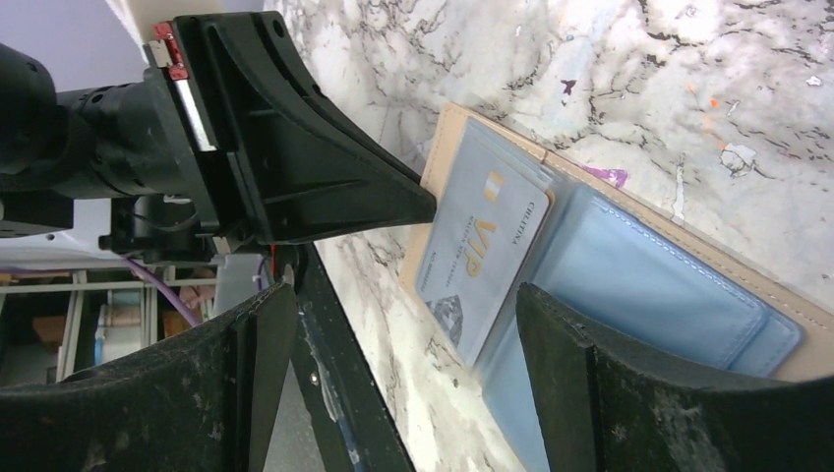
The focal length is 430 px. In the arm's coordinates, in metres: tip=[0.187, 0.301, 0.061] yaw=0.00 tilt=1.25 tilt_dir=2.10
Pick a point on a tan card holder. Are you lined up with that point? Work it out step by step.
Tan card holder: at (808, 364)
Spot straight below the gripper: (493, 289)
Offset right in the image ≈ 0.094 m
Offset up in the image ≈ -0.016 m
Image right, in the arm's axes = (cos(yaw), sin(yaw)) = (cos(0.00), sin(0.00)) = (1.000, 0.000)
Image up, in the arm's axes = (-sin(yaw), cos(yaw)) = (0.000, 1.000)
Move = offset right × image right + offset up × image up = 0.094 × (1.000, 0.000) + (-0.016) × (0.000, 1.000) = (0.094, -0.016) m
Target = tip + move = (0.187, 0.301) + (0.094, -0.016) = (0.281, 0.285) m
Length of the move = √(0.094² + (-0.016)²) = 0.095 m
Lined up (within 0.02 m)? 0.095 ≥ 0.02, so no
